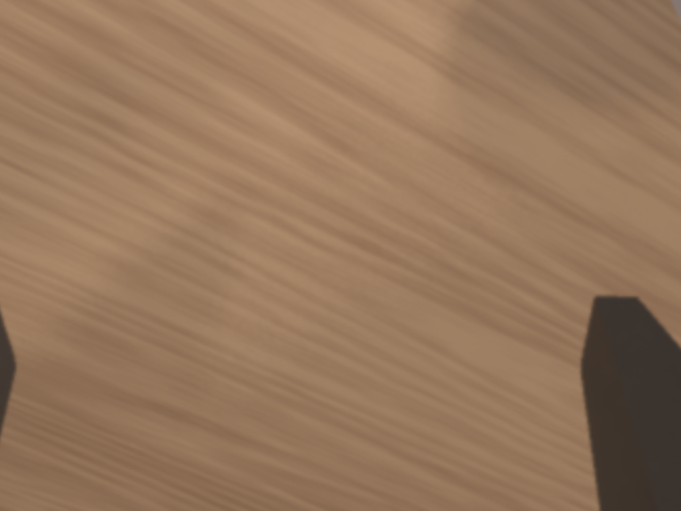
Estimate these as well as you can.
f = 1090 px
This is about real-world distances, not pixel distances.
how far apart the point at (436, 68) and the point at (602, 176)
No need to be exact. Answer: The actual distance between the point at (436, 68) and the point at (602, 176) is close to 56 millimeters.
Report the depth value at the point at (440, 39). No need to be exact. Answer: The camera depth at the point at (440, 39) is 258 millimeters.
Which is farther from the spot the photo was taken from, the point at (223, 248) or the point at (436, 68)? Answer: From the camera's viewpoint, the farther of the point at (223, 248) and the point at (436, 68) is the point at (223, 248).
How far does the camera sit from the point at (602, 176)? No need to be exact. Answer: From the viewpoint of this photo, the point at (602, 176) is 286 millimeters away.
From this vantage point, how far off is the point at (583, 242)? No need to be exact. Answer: The distance from the camera to the point at (583, 242) is 302 millimeters.
